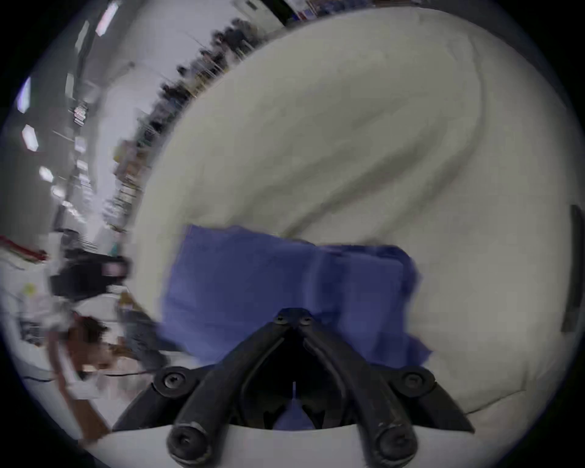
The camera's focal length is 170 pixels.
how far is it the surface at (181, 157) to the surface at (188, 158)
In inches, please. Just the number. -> 3.7
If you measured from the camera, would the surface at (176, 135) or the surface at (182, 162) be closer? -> surface at (182, 162)
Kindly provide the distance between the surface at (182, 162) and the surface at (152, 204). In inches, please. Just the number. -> 9.8
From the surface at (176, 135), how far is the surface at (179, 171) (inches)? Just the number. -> 22.0
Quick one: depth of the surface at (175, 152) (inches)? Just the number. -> 22.0
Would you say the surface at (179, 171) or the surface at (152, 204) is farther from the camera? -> surface at (152, 204)
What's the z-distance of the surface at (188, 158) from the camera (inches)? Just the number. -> 16.3
